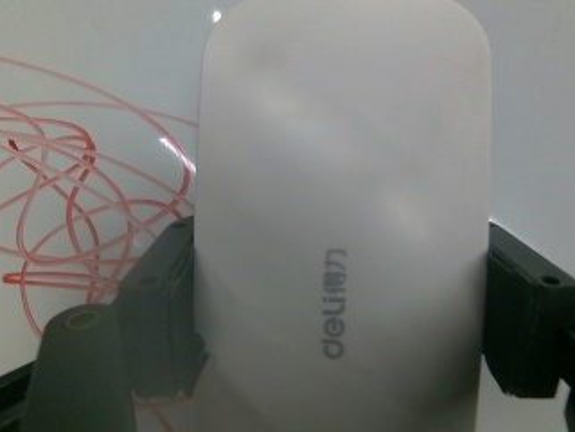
### Distance, the white eraser at <344, 224> to the surface at <331, 252>, in centimetres? Just the number.
0.6

### If I drew a straight line from the surface at <362, 348> to the surface at <516, 306>, how long would it be, in centimetres? Just the number.
2.9

### Tell me how far into the scene the white eraser at <344, 224> sits, measured from the camera. Measure in centimetres. Just the number.
7.7

